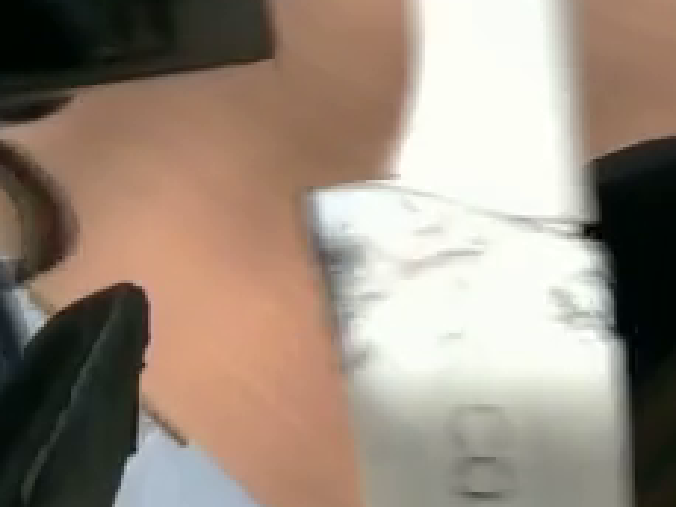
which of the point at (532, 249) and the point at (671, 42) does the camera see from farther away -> the point at (671, 42)
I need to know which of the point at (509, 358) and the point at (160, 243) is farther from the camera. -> the point at (160, 243)
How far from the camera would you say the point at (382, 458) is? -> 6.1 in
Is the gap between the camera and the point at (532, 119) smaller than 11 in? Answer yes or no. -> yes
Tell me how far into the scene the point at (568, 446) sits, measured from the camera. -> 5.9 in
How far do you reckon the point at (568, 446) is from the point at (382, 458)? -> 1.2 in
